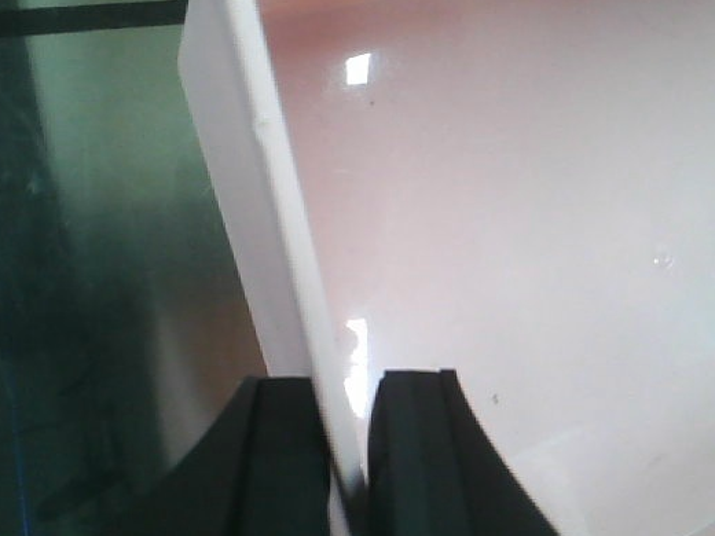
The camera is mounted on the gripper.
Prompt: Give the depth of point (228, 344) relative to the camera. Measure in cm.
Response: About 29.6 centimeters.

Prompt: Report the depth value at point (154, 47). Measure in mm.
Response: About 346 millimeters.

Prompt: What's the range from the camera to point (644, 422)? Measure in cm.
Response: About 24.8 centimeters.

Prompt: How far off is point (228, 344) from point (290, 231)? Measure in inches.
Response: About 7.9 inches.

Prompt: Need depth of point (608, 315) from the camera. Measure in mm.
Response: About 240 millimeters.

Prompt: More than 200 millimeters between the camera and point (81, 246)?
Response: Yes.

